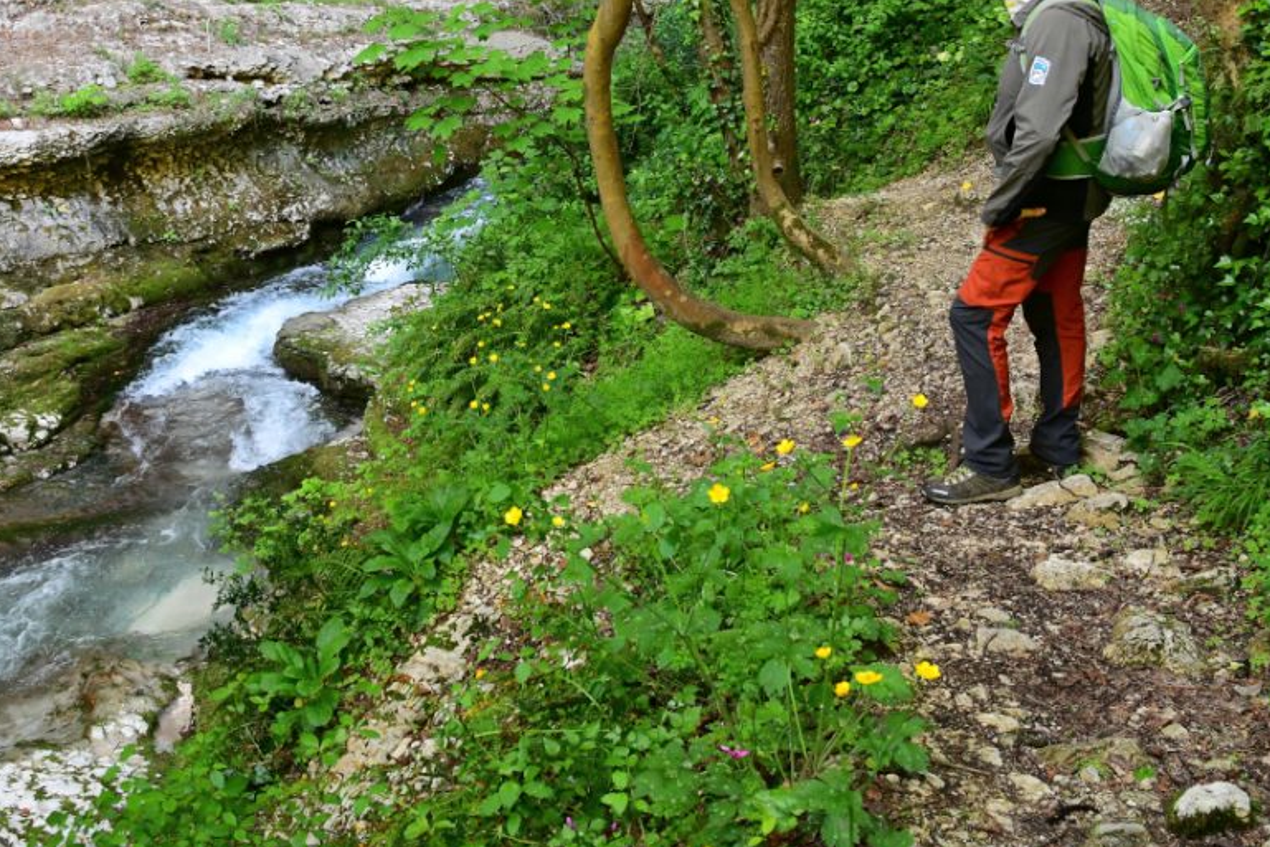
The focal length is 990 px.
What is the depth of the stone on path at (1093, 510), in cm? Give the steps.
Endpoints: (1065, 514), (1121, 519)
True span ≈ 21.5 cm
Span in pixels = sqrt((1121 - 1065)^2 + (519 - 514)^2) = 56 px
Depth = focal length * true span / span in pixels = 990 * 21.5 / 56 = 380.1 cm
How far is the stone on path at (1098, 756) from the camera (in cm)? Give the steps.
Endpoints: (1037, 757), (1145, 754)
True span ≈ 30.0 cm
Span in pixels = sqrt((1145 - 1037)^2 + (757 - 754)^2) = 108 px
Depth = focal length * true span / span in pixels = 990 * 30.0 / 108 = 275.0 cm
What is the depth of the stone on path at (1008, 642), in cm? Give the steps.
Endpoints: (972, 640), (1038, 646)
True span ≈ 21.2 cm
Span in pixels = sqrt((1038 - 972)^2 + (646 - 640)^2) = 66 px
Depth = focal length * true span / span in pixels = 990 * 21.2 / 66 = 318.0 cm
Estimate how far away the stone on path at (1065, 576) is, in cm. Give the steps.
Endpoints: (1030, 573), (1110, 576)
True span ≈ 28.1 cm
Span in pixels = sqrt((1110 - 1030)^2 + (576 - 573)^2) = 80 px
Depth = focal length * true span / span in pixels = 990 * 28.1 / 80 = 347.7 cm
